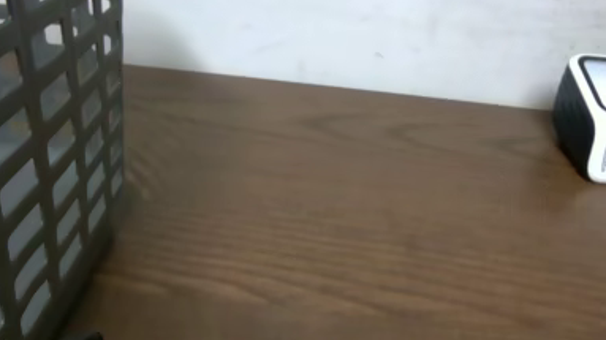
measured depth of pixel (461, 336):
30.5 cm
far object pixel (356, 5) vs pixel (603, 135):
pixel (356, 5)
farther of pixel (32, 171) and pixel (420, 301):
pixel (420, 301)
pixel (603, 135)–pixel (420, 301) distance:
24.3 cm
